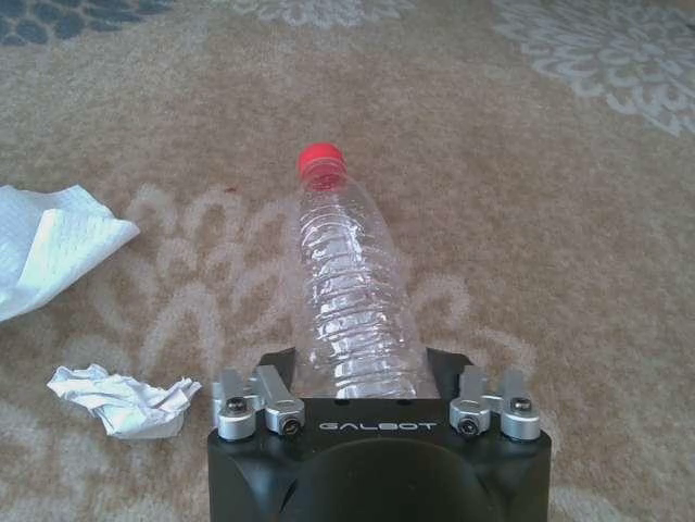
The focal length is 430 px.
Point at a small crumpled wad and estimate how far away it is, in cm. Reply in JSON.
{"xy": [121, 396], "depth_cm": 19.4}
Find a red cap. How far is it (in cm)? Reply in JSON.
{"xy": [320, 157], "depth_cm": 29.4}
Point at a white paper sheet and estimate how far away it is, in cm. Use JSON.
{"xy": [50, 256], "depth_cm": 23.2}
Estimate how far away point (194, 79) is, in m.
0.40
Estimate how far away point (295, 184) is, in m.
0.33
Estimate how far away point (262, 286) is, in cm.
26.4
